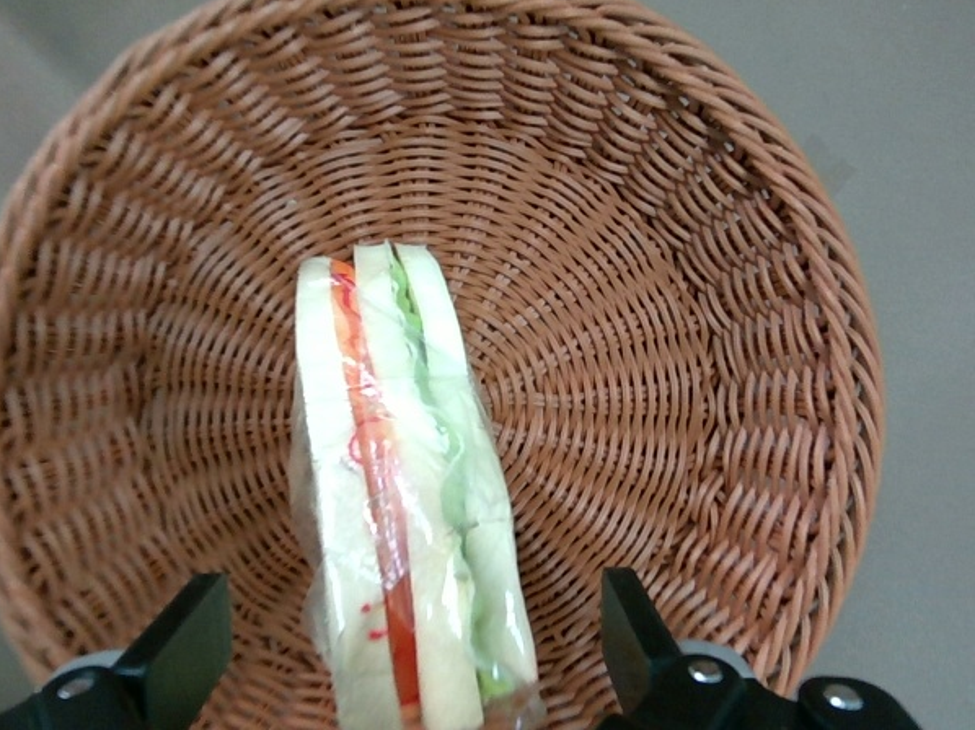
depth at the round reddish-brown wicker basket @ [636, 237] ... 24.2 centimeters
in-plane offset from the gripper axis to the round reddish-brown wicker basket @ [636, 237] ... 8.1 centimeters right, then 8.1 centimeters up
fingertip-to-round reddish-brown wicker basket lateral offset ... 8.1 centimeters right
